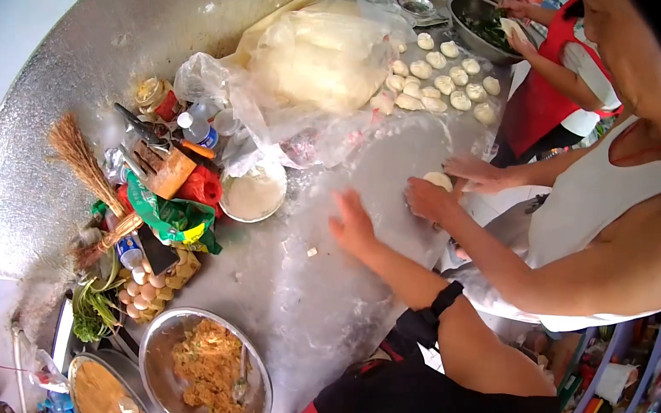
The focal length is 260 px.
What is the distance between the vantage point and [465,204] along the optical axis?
1.535 meters

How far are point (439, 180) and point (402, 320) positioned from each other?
40.6 centimetres

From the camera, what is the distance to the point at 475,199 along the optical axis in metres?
1.439

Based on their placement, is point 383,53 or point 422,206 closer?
point 422,206

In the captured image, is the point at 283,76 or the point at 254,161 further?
the point at 283,76

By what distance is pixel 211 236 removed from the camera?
0.620 m

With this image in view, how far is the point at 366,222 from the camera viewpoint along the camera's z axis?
479 millimetres

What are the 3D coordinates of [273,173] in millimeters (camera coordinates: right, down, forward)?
(-134, -80, 612)

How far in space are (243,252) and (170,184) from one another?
0.823 feet

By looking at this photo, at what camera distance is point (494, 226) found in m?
0.768

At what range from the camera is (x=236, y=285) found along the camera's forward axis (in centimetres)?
59.2

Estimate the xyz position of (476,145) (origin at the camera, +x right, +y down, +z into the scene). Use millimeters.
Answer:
(419, -179, 650)

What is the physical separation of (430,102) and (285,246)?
0.578m

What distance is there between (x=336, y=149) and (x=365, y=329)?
0.446 meters

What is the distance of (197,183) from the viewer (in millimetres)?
502

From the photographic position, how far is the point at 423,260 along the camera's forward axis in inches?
23.93

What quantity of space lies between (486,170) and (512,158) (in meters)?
0.758

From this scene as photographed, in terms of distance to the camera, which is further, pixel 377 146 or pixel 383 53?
pixel 383 53

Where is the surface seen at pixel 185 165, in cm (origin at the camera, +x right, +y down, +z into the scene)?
(-29.6, -9.0, 47.6)

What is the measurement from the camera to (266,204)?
0.607 meters

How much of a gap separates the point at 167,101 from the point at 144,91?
0.237ft
